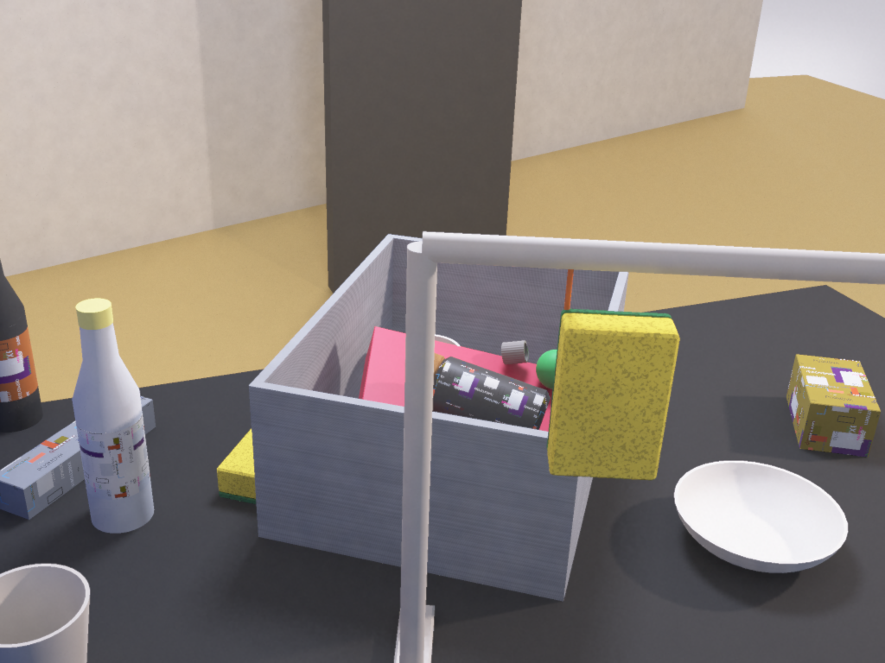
**Question:** Taking 60 cm as the threshold, is the bowl at pixel (760, 516) beyond it from the camera? Yes or no?
**Answer:** Yes.

**Question:** camera distance: the bottle at pixel (110, 426) less than the cap at pixel (514, 352)? Yes or no?
**Answer:** Yes.

**Question:** Between the surface at (791, 167) and the surface at (330, 334), what's closest to the camera?
**Answer:** surface at (330, 334)

**Question:** Estimate how far from the lens the box at pixel (832, 406) is. (in centimeters) Just the number.
**Answer:** 109.1

**Question:** Is the distance from the camera to the surface at (412, 341) greater than the distance to the surface at (819, 638)? Yes or no?
**Answer:** No.

**Question:** Distance between the surface at (307, 279) and the box at pixel (832, 406) please
(in centimeters) Just the number.
**Answer:** 242.4

**Question:** Is the gap between the camera and the surface at (46, 386) smaller than 600 cm? Yes or no?
**Answer:** Yes.

**Question:** Depth ordering question: the surface at (576, 317) in front of the surface at (307, 279) relative to the camera? Yes or no?
**Answer:** Yes.

